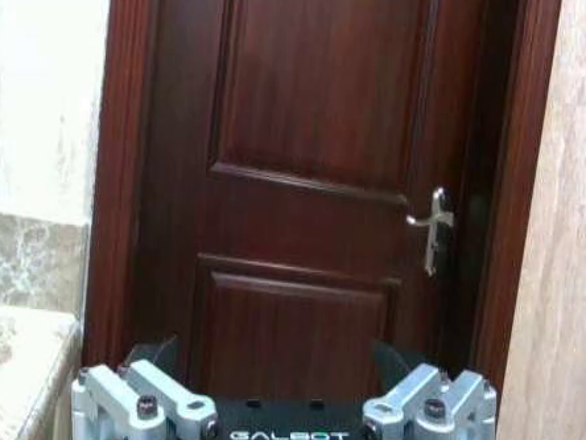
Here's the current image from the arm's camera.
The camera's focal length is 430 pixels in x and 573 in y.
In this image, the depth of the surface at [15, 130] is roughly 25.7 in.
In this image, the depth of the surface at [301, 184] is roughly 35.0 in.
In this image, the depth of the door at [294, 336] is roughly 36.2 in.
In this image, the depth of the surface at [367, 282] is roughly 37.4 in.
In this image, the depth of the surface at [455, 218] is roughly 38.7 in.
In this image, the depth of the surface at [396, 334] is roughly 38.6 in.
